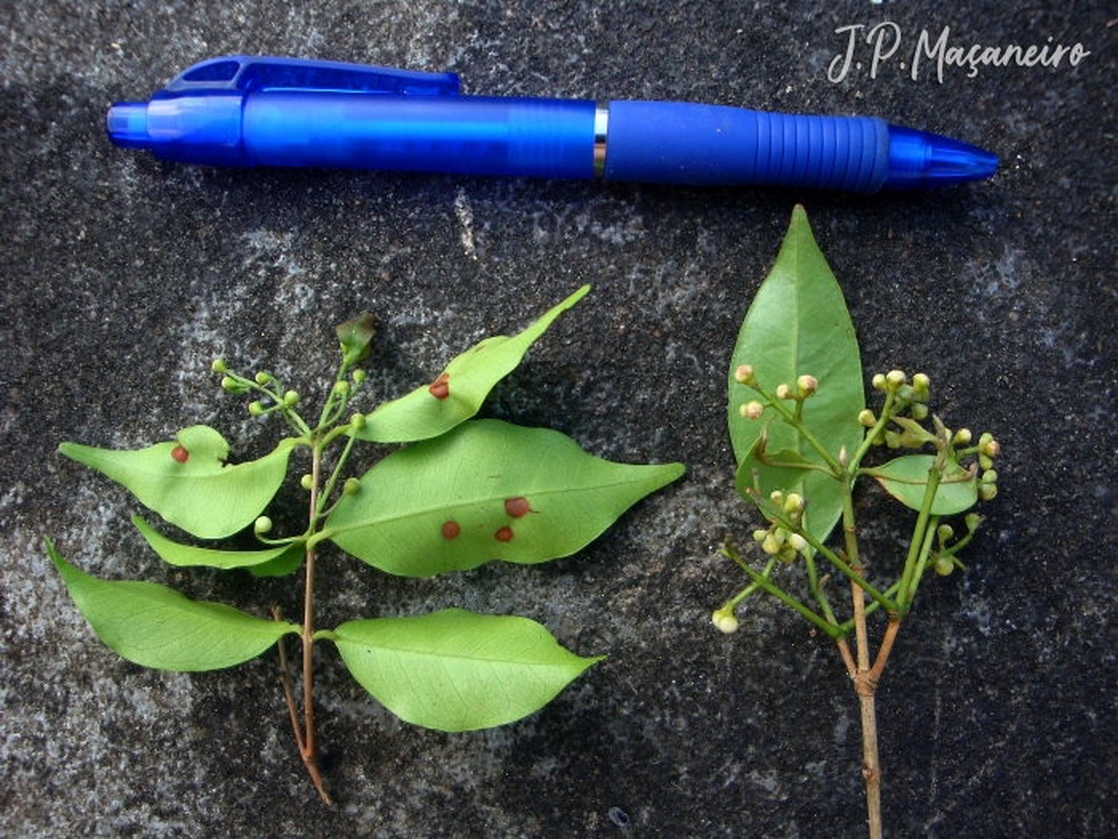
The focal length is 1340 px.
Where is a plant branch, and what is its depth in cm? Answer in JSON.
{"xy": [309, 640], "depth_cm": 21.7}
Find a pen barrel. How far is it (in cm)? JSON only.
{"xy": [419, 133], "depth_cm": 21.6}
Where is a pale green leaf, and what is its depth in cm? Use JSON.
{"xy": [481, 497], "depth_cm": 21.2}
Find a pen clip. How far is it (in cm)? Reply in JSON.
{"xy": [304, 79], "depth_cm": 22.0}
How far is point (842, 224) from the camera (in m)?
0.22
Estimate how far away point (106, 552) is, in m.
0.23
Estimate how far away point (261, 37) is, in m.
0.23
